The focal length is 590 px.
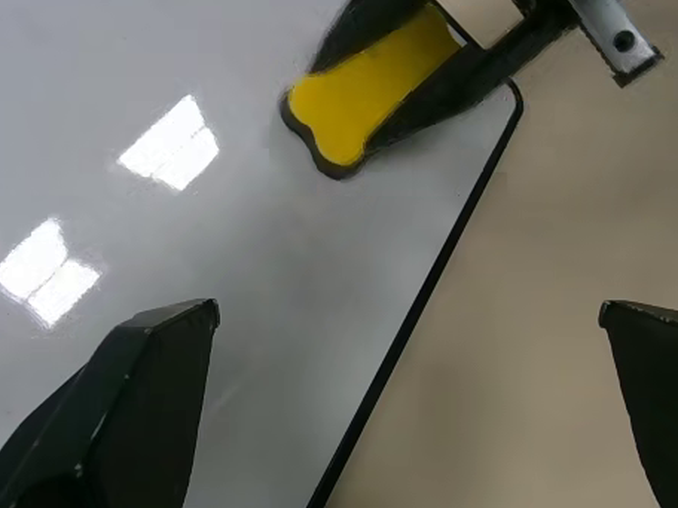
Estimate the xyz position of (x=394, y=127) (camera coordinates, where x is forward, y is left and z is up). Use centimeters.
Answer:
(17.9, -1.7, 3.9)

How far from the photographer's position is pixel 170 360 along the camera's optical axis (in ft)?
0.27

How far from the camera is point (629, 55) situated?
155 millimetres

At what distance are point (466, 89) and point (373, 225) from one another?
55 millimetres

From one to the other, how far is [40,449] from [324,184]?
14.8 cm

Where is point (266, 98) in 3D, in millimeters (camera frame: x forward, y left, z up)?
(200, 24, 52)

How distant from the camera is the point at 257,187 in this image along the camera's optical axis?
0.620 feet

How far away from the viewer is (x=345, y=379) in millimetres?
182

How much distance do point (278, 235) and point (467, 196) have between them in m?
0.08

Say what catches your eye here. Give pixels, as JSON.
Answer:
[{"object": "beige worktop", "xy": [558, 282]}]

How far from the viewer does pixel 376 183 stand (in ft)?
0.68

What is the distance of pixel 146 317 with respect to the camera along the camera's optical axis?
94 mm

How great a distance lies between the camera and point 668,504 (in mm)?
81

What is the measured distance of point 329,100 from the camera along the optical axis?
0.18 m

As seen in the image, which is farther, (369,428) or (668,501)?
(369,428)

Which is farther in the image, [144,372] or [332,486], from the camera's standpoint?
[332,486]
